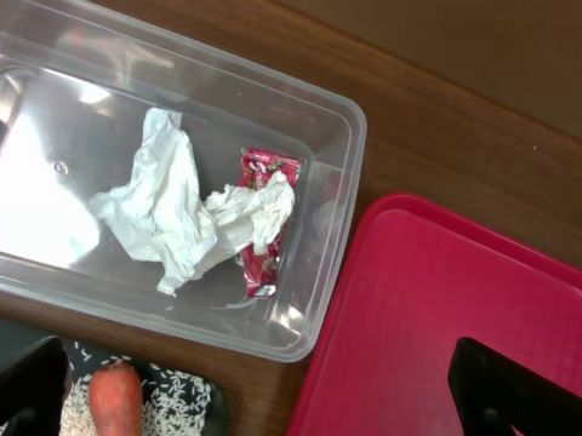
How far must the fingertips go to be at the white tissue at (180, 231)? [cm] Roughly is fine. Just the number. 22
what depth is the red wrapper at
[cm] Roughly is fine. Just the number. 35
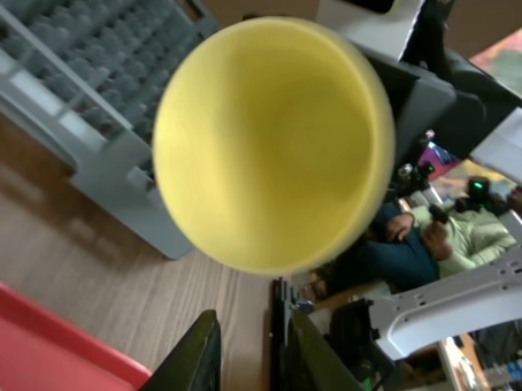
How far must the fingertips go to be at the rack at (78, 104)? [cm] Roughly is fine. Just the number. 33
